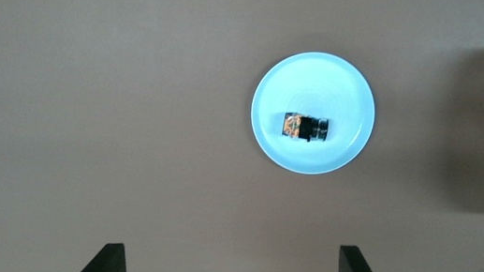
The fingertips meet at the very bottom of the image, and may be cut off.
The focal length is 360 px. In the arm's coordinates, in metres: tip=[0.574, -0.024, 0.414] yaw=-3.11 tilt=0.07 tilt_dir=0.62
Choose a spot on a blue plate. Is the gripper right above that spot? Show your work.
Blue plate: pixel (313, 83)
Where the gripper would land: (264, 133)
Gap right in the picture: about 0.075 m
Gap up in the picture: about 0.076 m
Picture right, in the arm's axes = (cos(yaw), sin(yaw)) = (cos(-3.11), sin(-3.11)) = (-1.000, -0.032)
Picture up, in the arm's axes = (-sin(yaw), cos(yaw)) = (0.032, -1.000)
Move = gap right * picture right + gap up * picture up = 0.075 * (-1.000, -0.032) + 0.076 * (0.032, -1.000) = (-0.073, -0.078) m
Target = tip + move = (0.574, -0.024) + (-0.073, -0.078) = (0.501, -0.102) m
Distance to move = sqrt((-0.073)^2 + (-0.078)^2) = 0.107 m
Lined up (within 0.02 m)? 0.107 >= 0.02, so no
